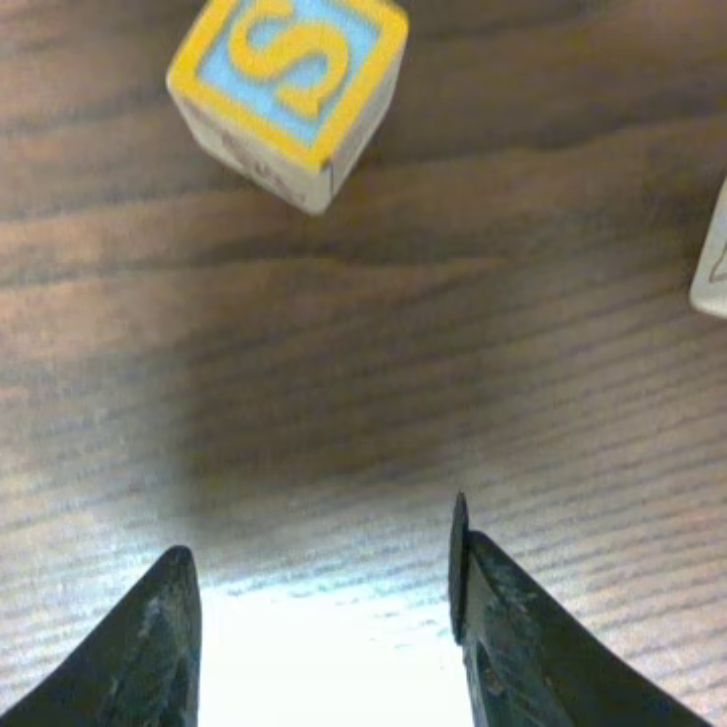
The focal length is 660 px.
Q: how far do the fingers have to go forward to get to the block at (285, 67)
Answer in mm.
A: 43 millimeters
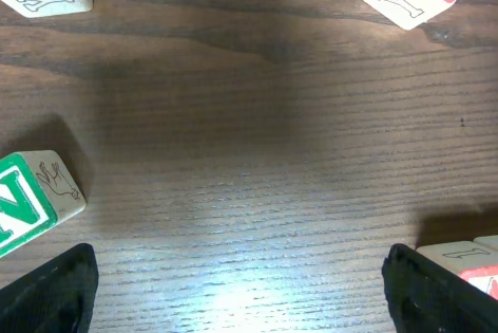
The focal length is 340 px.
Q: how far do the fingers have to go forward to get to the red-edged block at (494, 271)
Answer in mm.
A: 29 millimeters
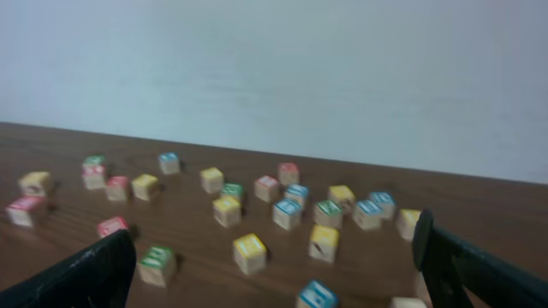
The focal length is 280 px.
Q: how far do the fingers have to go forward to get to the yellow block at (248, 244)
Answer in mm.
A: 197 millimeters
